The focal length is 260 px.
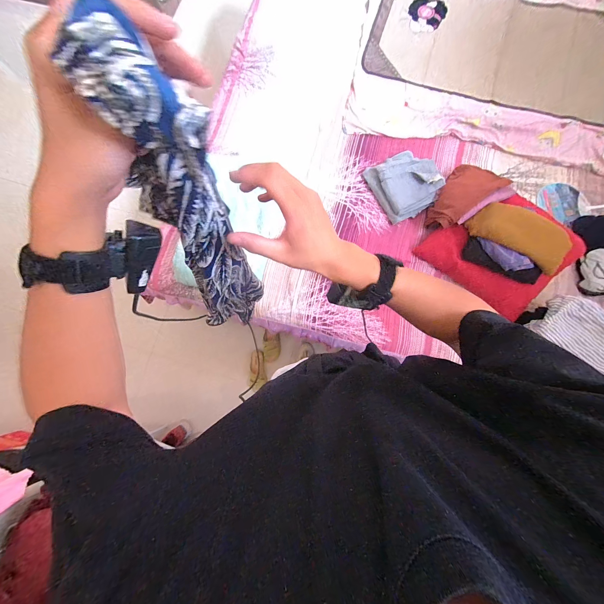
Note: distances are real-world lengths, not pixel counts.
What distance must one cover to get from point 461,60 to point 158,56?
1592mm

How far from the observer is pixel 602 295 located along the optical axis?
90.3cm

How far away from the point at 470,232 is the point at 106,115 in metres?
1.026

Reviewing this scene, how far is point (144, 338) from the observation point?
1.552m

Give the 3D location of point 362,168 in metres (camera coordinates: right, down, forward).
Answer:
(0.254, -0.562, 1.075)

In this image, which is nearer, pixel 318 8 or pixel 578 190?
pixel 578 190

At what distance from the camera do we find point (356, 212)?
1042mm

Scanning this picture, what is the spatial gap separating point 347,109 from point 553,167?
89.9 centimetres

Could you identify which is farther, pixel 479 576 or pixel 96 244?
pixel 479 576

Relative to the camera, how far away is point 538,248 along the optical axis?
841 mm

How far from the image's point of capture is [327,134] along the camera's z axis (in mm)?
1119

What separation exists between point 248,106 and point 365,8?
30.41 inches

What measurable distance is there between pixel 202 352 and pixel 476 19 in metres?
2.319

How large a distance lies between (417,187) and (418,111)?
417 millimetres

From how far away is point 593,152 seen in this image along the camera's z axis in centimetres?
103.9

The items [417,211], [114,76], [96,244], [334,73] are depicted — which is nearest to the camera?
[114,76]

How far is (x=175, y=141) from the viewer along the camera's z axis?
15.3 centimetres

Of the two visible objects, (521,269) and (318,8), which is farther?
(318,8)

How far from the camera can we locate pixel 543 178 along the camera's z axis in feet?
3.401

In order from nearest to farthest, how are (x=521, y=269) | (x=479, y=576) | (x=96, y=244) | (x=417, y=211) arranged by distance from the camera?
(x=96, y=244) → (x=479, y=576) → (x=521, y=269) → (x=417, y=211)

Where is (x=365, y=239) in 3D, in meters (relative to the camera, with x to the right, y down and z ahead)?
(0.251, -0.246, 1.010)

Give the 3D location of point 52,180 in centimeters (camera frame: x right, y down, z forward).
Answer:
(-17.3, -8.4, 17.7)

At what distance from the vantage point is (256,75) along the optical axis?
1181mm
